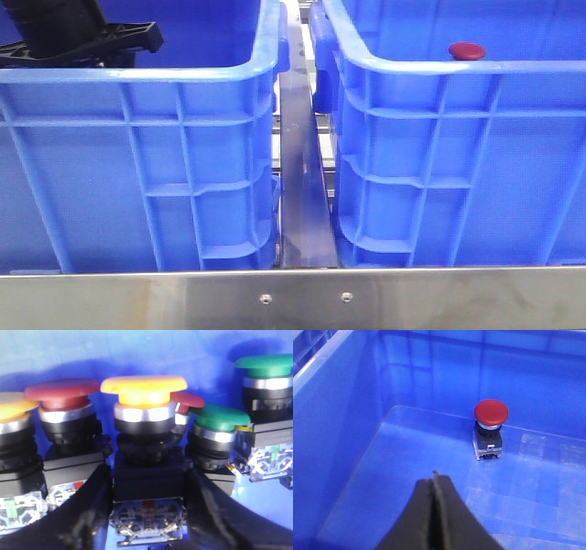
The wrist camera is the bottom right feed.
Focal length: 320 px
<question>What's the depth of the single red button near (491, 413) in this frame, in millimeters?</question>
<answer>350 mm</answer>
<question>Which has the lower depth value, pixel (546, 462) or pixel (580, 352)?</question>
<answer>pixel (580, 352)</answer>
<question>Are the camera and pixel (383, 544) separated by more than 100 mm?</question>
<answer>no</answer>
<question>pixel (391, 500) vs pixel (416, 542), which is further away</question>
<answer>pixel (391, 500)</answer>
